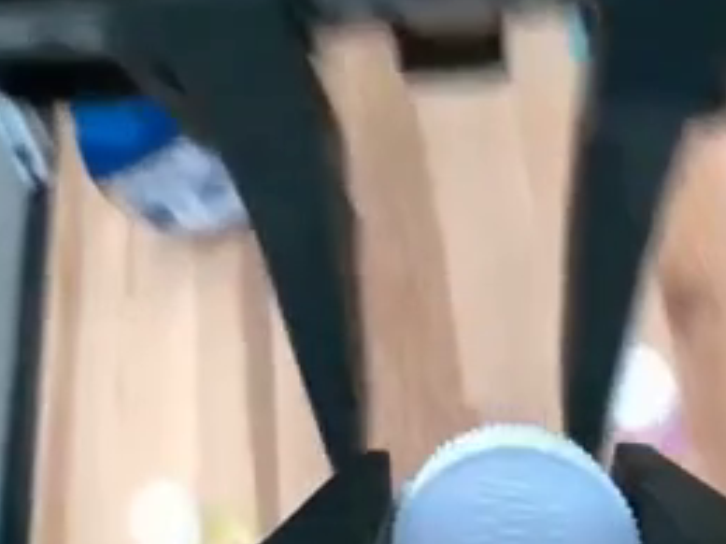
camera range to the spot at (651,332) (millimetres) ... 359
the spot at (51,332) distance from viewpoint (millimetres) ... 501
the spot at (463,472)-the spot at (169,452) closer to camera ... spot at (463,472)
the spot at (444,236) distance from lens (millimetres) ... 419
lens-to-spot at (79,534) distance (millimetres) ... 437
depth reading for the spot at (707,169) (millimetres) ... 379
